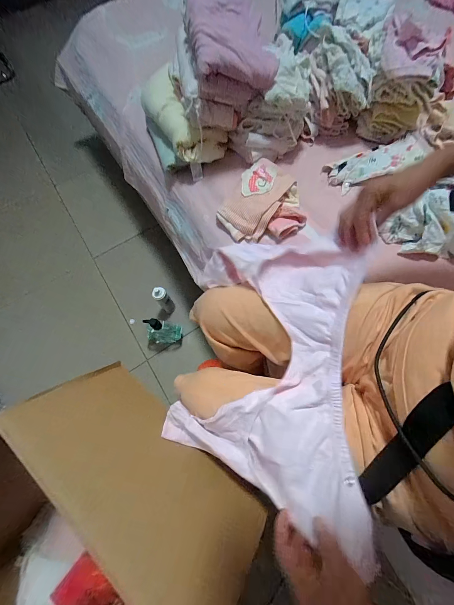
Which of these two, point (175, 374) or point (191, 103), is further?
point (175, 374)

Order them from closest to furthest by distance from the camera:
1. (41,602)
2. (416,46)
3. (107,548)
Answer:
(107,548) → (416,46) → (41,602)

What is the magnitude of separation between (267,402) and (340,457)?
10.7cm

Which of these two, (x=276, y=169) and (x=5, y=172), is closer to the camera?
(x=276, y=169)

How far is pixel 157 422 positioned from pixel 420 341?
0.399 meters

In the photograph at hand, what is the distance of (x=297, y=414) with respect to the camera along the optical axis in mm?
344

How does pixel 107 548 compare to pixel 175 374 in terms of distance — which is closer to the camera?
pixel 107 548

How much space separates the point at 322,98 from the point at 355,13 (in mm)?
336

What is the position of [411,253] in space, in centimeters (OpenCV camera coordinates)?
(36.2, -9.6, 49.0)

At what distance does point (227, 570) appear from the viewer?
332 millimetres

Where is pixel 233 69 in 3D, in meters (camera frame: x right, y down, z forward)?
(0.012, -0.419, 0.458)

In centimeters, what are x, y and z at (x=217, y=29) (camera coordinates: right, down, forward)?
(-1.5, -48.1, 44.9)

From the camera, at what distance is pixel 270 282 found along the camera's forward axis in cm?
42.6

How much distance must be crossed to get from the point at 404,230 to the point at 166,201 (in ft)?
1.857

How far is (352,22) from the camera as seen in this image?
64.7 cm

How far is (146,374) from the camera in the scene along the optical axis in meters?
0.878

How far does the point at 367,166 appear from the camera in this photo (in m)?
0.554

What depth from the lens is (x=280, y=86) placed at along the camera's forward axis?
50.3cm

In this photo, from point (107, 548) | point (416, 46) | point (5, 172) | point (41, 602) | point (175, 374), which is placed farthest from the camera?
point (5, 172)

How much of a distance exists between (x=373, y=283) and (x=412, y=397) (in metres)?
0.196

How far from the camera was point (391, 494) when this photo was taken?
291 millimetres

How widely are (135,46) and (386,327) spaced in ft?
3.649

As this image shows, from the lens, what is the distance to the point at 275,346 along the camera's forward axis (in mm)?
424
